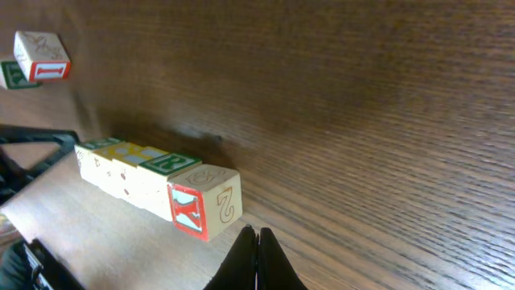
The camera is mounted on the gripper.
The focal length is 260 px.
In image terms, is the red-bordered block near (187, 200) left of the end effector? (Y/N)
Y
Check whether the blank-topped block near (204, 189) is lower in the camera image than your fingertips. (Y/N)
N.
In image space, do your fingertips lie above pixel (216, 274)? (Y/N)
Y.
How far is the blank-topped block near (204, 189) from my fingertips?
The fingertips are 1.9 inches from the blank-topped block near (204, 189).
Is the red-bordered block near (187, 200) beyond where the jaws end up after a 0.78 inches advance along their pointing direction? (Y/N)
Y
